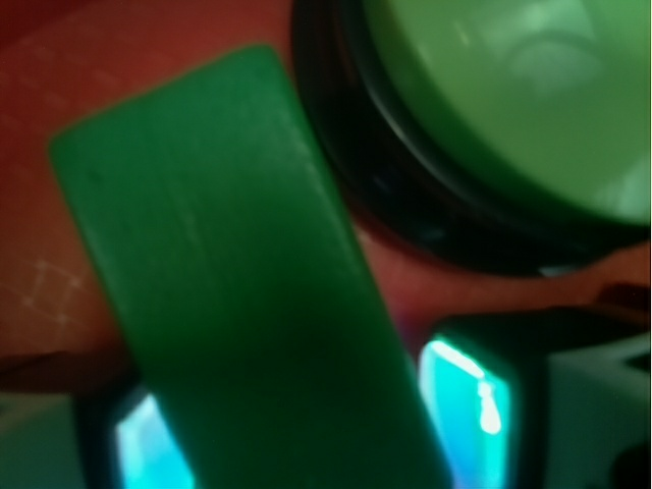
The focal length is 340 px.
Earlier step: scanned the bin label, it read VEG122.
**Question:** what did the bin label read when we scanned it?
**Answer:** VEG122

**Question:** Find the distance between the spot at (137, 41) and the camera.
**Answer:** The image puts the spot at (137, 41) at a depth of 65 mm.

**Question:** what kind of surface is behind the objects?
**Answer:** It's a reddish surface with faint pale line markings on it.

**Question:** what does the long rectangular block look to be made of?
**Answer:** painted wood, by the look of it

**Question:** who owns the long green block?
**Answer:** can't tell from the photo

